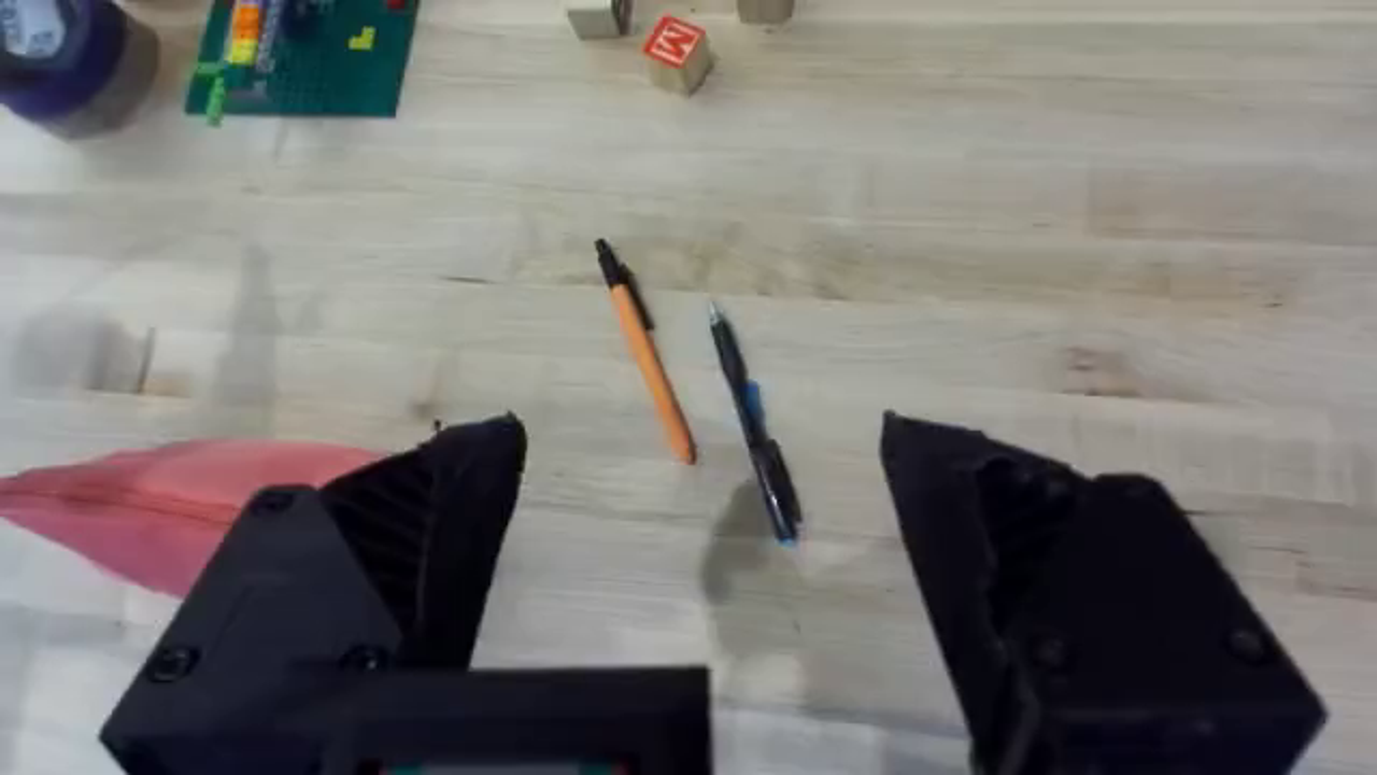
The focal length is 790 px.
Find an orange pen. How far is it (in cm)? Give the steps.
Pixel: (652, 375)
Edges: (603, 240), (689, 463)
Span in pixels = √((689 - 603)² + (463 - 240)²) = 239 px
Real span ≈ 14.6 cm
Depth = focal length × real span / span in pixels = 790 × 14.6 / 239 = 48.3 cm
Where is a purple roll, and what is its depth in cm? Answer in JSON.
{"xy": [72, 46], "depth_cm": 51.7}
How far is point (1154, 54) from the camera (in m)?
0.457
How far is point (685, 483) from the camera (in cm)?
44.1
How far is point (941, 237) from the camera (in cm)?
45.1
